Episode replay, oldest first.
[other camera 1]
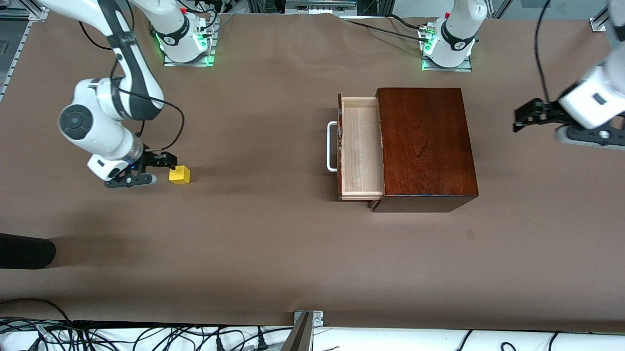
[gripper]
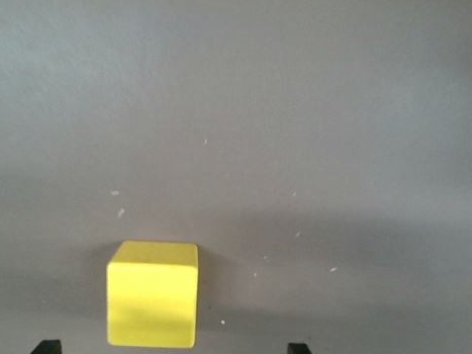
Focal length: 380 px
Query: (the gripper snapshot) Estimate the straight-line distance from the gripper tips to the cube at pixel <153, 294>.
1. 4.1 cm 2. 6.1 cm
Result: 1.
